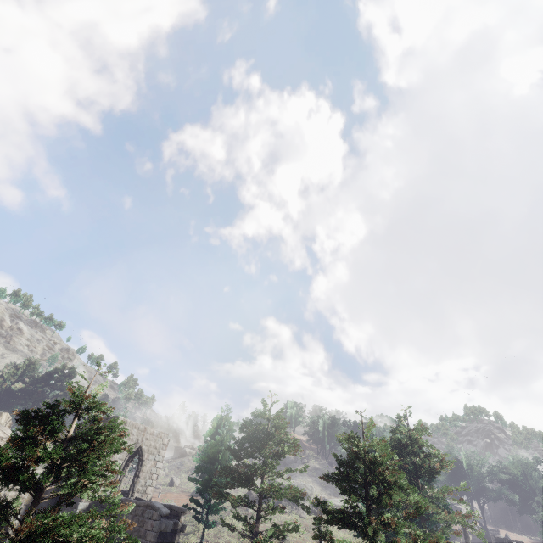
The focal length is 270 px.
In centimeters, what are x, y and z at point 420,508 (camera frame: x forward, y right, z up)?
(1100, 603, -961)

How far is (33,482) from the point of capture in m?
7.92

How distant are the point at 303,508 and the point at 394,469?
29.0 feet

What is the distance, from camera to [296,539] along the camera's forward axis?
96.2 ft

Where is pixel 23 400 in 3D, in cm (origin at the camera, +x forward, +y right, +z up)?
(4384, -4008, -2076)

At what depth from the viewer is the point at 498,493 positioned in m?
47.1

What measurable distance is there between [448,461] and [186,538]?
2472cm

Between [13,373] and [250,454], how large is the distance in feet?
157

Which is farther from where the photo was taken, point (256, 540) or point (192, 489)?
point (192, 489)

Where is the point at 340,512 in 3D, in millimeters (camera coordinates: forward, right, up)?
(11477, 2923, -10168)

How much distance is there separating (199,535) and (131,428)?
1417 cm

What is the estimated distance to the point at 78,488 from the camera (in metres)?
8.98

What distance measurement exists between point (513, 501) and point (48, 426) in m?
73.4

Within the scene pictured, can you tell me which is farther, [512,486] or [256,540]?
[512,486]

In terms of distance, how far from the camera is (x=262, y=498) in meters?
17.8

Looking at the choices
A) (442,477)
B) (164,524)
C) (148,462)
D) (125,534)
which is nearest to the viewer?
(125,534)

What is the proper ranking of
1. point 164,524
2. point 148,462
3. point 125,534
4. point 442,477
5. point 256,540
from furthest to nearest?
point 442,477, point 148,462, point 164,524, point 256,540, point 125,534

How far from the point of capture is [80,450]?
8844 millimetres

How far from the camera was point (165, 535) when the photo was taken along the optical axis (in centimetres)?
1803

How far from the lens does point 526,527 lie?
61.8m

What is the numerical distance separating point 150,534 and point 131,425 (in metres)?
7.85

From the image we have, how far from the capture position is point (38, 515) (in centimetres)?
770

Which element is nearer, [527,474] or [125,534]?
[125,534]
